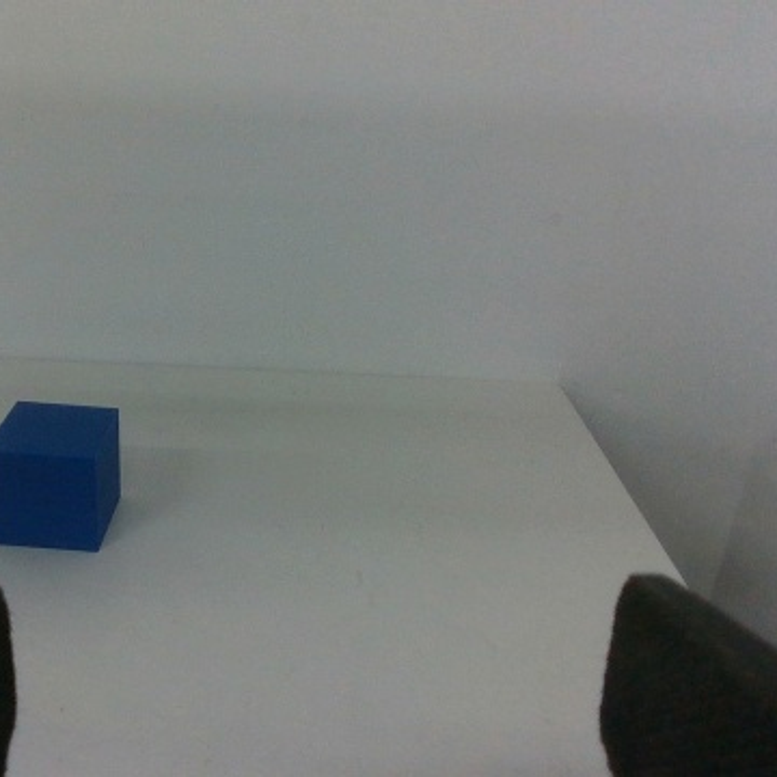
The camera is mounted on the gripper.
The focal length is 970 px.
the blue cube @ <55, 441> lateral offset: left by 98 mm
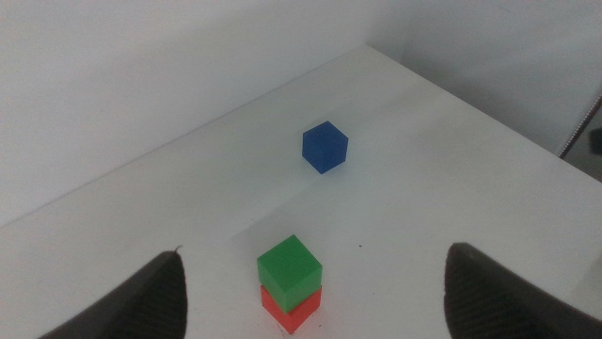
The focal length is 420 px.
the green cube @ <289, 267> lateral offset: left by 16 mm
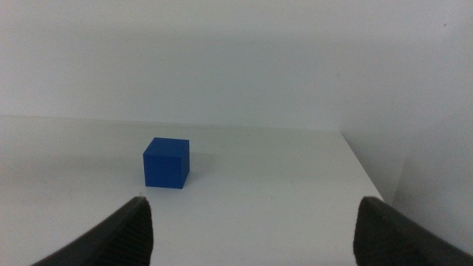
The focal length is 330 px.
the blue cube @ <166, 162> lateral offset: left by 97 mm
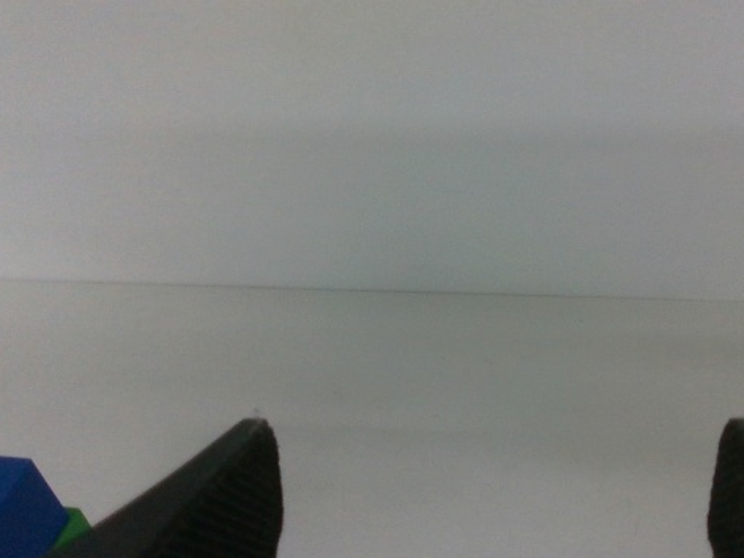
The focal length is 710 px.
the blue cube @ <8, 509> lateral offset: left by 223 mm
